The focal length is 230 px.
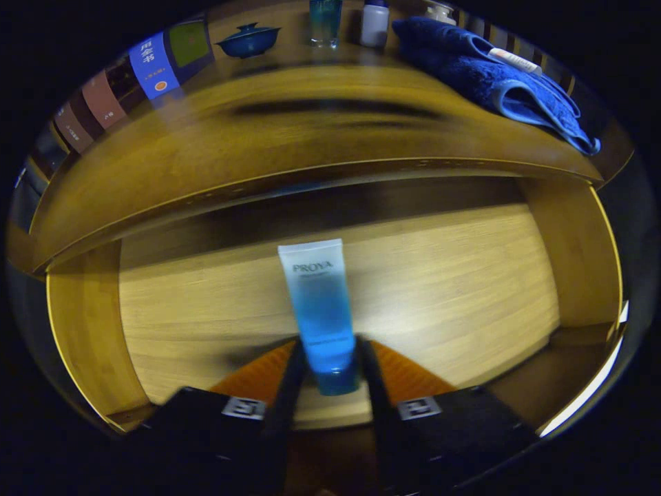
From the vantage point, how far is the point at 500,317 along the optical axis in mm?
151

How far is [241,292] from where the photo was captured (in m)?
0.166

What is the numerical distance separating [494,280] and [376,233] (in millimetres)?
121

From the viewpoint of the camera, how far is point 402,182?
0.191 m

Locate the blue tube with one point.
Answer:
[320, 306]

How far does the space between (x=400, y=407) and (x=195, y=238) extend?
8.16 inches

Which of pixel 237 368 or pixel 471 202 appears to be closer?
pixel 237 368

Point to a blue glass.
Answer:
(326,21)

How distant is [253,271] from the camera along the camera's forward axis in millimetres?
170

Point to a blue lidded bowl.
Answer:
[249,40]

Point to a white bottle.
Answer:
(374, 22)

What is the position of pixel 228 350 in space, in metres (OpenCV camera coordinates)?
(-0.084, 0.094, 0.153)

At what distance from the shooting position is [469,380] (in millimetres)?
136

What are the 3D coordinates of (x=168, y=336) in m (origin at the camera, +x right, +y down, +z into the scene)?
(-0.152, 0.092, 0.154)

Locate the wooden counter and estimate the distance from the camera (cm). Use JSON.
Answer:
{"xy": [303, 131], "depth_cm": 7.3}

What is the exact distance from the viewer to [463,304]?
6.19 inches

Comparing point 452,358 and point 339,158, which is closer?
point 339,158

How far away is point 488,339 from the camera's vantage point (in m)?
0.146

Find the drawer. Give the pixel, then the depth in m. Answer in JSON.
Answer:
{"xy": [441, 275], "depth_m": 0.165}

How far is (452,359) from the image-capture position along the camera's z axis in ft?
0.472

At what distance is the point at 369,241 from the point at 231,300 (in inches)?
4.82

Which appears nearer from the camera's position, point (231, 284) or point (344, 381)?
point (344, 381)

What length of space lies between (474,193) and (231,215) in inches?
9.21
